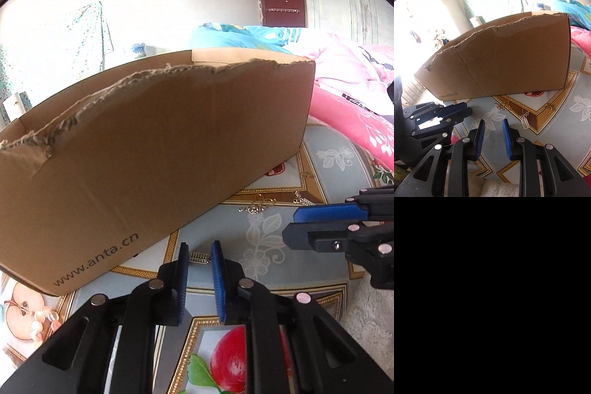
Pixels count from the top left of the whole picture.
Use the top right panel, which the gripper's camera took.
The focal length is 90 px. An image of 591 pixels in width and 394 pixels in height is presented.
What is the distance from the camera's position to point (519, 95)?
0.151 m

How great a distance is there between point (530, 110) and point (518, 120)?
0.078 ft

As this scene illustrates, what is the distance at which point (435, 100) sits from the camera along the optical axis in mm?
267

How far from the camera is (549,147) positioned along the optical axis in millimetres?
62

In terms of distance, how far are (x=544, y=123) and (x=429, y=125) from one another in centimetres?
26.0

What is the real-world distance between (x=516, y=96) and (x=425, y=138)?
0.151 metres

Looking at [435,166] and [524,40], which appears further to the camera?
[524,40]

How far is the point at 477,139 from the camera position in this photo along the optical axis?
3.11 inches

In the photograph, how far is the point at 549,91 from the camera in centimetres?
13.1

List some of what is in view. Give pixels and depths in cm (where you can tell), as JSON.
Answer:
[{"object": "tiny gold charm", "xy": [550, 107], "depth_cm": 11.5}, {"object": "floral tablecloth", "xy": [575, 129]}]

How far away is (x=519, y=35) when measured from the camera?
0.075 meters

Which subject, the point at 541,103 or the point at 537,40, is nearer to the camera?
the point at 537,40

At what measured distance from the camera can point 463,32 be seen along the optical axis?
1.499 metres

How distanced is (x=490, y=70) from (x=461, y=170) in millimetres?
117

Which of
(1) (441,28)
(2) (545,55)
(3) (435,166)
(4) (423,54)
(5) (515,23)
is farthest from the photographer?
(4) (423,54)

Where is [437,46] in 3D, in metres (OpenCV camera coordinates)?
(-1.212, -1.139, 1.539)

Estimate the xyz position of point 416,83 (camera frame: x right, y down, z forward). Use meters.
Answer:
(-2.026, -0.408, 1.852)

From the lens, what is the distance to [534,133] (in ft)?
0.342
